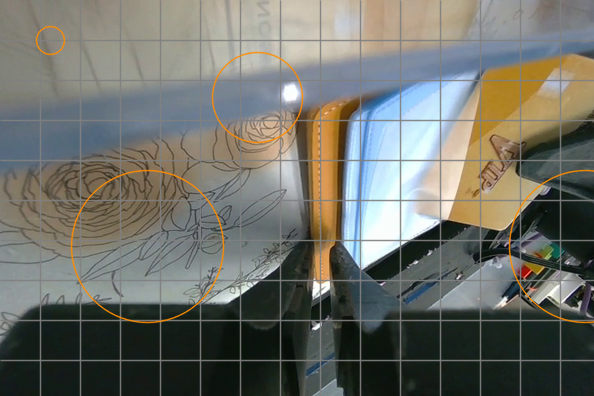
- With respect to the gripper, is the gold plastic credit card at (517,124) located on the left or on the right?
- right
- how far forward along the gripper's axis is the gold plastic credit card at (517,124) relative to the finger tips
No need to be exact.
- 30 millimeters
